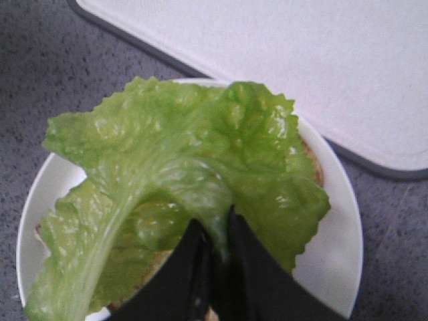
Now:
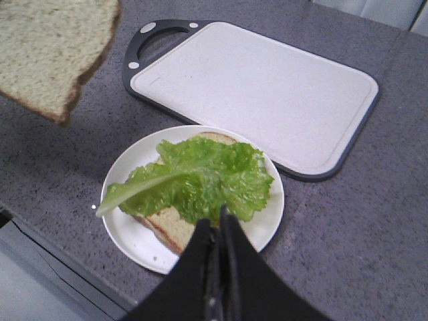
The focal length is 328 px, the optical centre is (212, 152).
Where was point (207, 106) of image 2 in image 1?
[210, 30]
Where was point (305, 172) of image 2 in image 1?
[398, 166]
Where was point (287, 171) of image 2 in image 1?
[360, 164]
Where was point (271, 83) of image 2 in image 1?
out of view
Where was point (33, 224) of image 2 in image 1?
out of view
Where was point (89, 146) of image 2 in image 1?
[9, 124]
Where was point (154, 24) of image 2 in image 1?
out of view
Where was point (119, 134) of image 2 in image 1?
[59, 97]
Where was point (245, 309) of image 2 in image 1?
on the gripper
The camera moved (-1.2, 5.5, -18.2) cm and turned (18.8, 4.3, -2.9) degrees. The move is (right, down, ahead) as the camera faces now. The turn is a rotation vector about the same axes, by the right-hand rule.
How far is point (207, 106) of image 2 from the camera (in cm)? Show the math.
Match in image 1: (210, 30)
Lens distortion: small
Corrected for the turn = (210, 30) rotated by (-18.8, -4.3, 2.9) degrees = (189, 142)
Parallax in y = 142 - 106 = 36 px
Pixels from centre = 142 - 152 = -10 px
Depth = (focal length * move down - pixels from centre * move ahead) / parallax = (328 * 5.5 - (-10) * (-18.2)) / 36 = (1804 - 182) / 36 = 1622 / 36 = 45.1 cm
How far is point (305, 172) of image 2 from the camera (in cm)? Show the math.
Match in image 1: (398, 166)
Lens distortion: small
Corrected for the turn = (398, 166) rotated by (-18.8, -4.3, 2.9) degrees = (375, 286)
Parallax in y = 286 - 172 = 114 px
Pixels from centre = 286 - 152 = 134 px
Depth = (focal length * move down - pixels from centre * move ahead) / parallax = (328 * 5.5 - 134 * (-18.2)) / 114 = (1804 - (-2438.8)) / 114 = 4242.8 / 114 = 37.2 cm
